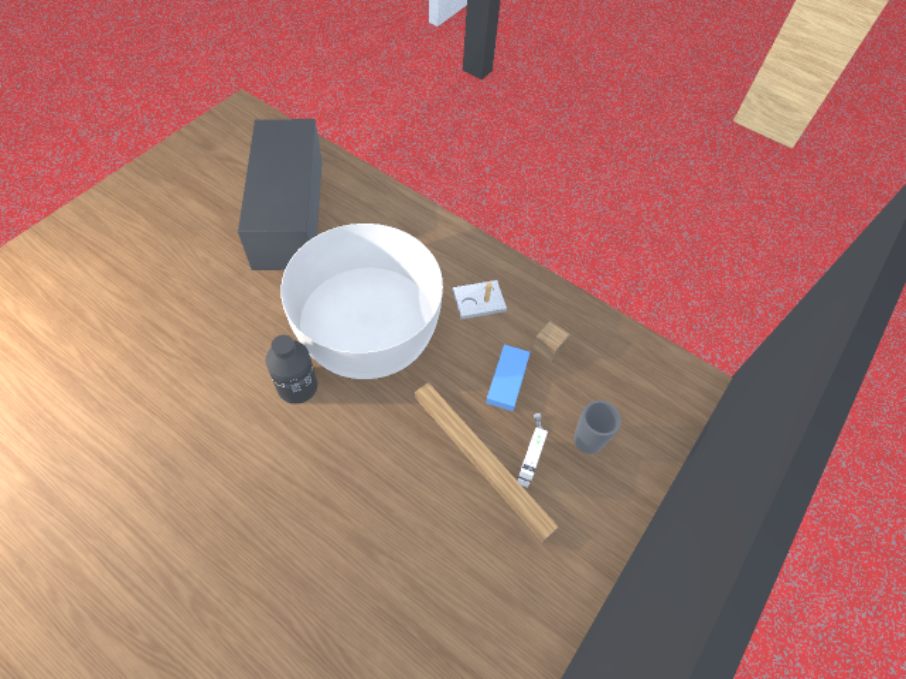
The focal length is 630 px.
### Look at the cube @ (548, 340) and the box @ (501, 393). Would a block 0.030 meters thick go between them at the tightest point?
no

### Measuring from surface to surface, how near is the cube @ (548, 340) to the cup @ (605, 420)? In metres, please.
0.110 meters

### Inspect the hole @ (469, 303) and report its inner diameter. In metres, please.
0.025 meters

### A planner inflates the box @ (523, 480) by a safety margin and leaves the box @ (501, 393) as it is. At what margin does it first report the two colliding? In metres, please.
0.051 meters

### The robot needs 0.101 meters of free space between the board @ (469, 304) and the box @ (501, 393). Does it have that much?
no

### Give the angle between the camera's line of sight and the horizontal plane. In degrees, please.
58 degrees

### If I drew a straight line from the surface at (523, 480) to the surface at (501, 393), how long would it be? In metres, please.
0.133 meters

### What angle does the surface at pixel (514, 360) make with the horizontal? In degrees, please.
0 degrees

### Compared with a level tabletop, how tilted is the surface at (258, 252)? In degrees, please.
90 degrees

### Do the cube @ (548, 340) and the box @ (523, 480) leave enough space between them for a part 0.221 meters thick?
no

